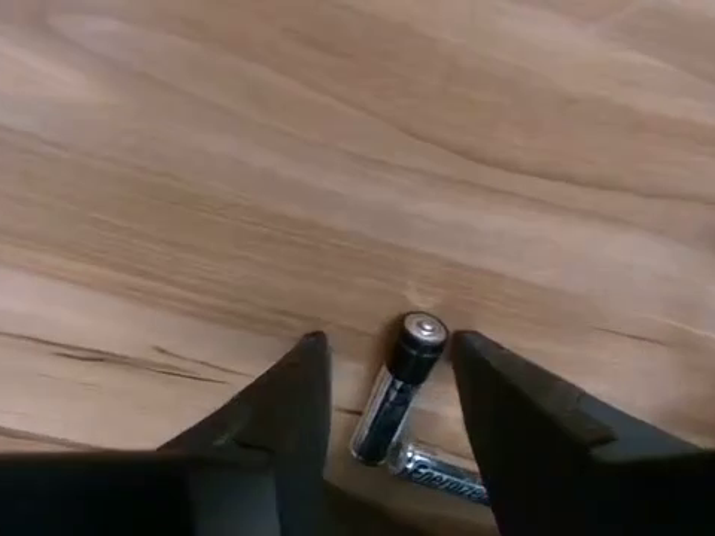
What's the as-the-crow-flies distance from the bare wooden table at [169, 149] to the spot at pixel [245, 233]? Report lengths in centimeters. Just the number. 2.0
Could you figure out which of the spot at pixel [46, 381] and the bare wooden table at [169, 149] is farther away? spot at pixel [46, 381]
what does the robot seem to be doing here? it looks like it's picking up or putting down a battery.
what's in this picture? a black gripper is reaching down over a wooden surface, with a couple of small batteries between its fingers.
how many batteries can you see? there are two batteries.
